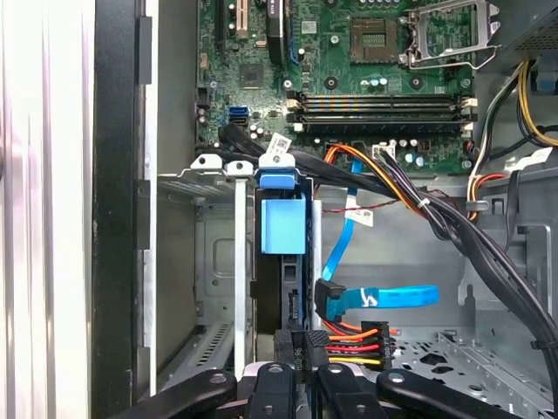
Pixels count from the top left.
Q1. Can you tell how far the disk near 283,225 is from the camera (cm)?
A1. 16.6 centimeters

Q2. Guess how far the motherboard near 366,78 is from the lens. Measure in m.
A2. 0.308 meters

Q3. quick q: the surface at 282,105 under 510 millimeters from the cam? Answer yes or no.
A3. Yes

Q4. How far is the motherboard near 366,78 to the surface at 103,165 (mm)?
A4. 242 millimeters

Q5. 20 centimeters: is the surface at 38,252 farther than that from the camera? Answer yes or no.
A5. Yes

